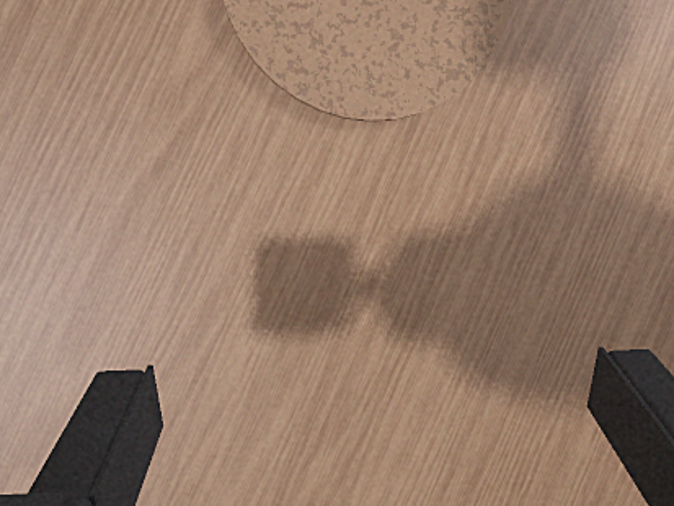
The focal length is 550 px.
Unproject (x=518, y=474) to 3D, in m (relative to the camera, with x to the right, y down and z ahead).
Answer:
(0.065, 0.078, 0.203)

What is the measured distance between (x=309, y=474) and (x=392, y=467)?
0.094ft

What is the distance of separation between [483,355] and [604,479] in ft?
0.226

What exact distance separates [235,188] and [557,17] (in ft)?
0.414

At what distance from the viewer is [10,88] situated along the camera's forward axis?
161 millimetres

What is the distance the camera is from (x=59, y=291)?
0.560 ft

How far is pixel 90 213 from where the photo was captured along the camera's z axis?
0.169 metres

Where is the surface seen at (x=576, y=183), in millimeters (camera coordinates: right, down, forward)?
(86, -25, 192)

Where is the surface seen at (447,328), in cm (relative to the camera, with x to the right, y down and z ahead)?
(3.8, 2.6, 19.1)

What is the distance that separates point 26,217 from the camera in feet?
0.546

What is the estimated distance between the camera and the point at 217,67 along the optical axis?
0.169 meters

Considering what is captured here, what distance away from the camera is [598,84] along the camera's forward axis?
0.619 feet

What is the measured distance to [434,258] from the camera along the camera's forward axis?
0.615 feet

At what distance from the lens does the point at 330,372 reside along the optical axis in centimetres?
18.7

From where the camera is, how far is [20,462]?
6.92 inches
